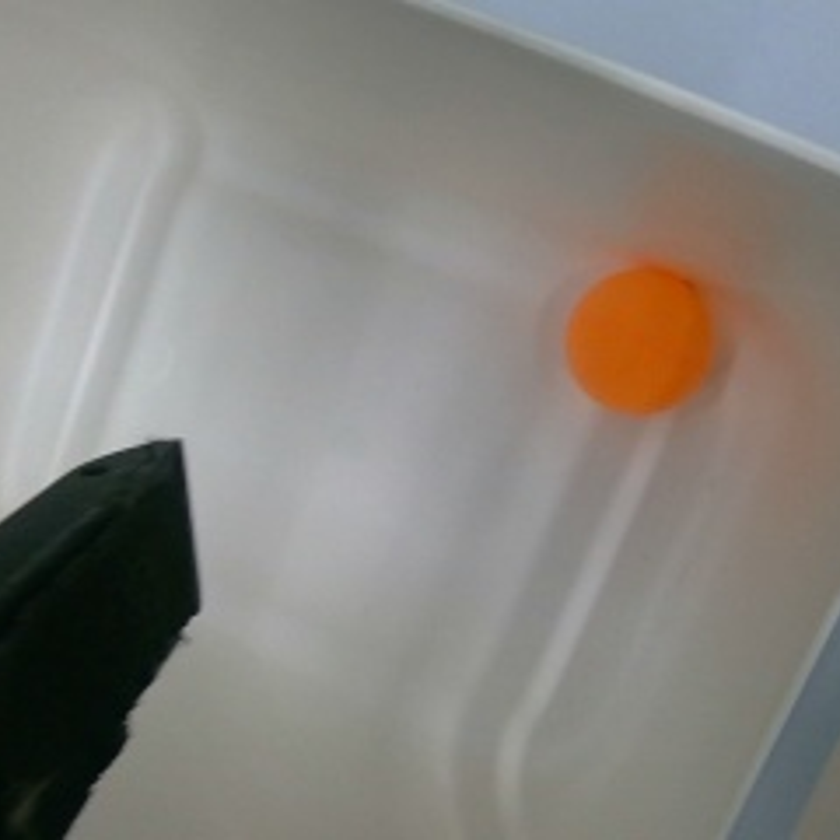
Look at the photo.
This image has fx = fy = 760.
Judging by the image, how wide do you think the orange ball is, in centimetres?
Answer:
4.3
